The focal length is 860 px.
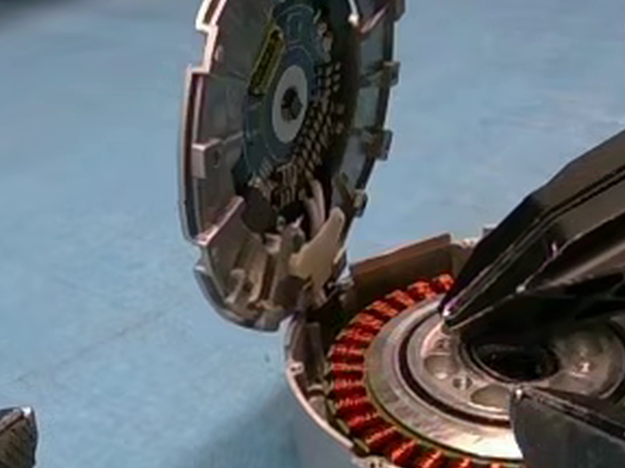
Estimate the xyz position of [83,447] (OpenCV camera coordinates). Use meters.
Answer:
(-0.058, 0.054, 0.208)

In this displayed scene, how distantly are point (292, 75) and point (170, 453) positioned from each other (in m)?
0.096

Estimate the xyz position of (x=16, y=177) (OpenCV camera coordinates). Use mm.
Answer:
(-131, -25, 370)

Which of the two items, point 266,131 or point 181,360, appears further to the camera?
point 181,360

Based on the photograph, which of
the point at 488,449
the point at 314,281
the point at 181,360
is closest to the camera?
the point at 488,449

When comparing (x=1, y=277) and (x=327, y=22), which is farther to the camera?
(x=1, y=277)

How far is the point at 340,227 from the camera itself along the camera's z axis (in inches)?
8.05

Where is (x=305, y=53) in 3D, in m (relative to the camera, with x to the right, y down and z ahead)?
(-0.002, -0.036, 0.178)

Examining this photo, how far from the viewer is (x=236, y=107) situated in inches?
5.85

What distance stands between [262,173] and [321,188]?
0.092 ft

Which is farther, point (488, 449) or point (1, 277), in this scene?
point (1, 277)

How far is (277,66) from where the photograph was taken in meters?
0.164

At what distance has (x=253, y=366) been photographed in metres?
0.236

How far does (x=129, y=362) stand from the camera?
0.788 feet

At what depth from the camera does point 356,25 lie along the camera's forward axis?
191 mm

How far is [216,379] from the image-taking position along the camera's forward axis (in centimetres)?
23.1

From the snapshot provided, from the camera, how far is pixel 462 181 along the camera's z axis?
0.333 meters

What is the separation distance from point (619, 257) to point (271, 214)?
0.066 metres

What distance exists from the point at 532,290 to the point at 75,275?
17.2 centimetres

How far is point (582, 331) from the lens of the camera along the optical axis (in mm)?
182

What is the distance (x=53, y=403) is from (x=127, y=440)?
2.9 centimetres

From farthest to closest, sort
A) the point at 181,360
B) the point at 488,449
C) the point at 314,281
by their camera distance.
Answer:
1. the point at 181,360
2. the point at 314,281
3. the point at 488,449

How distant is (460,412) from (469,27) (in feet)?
1.161
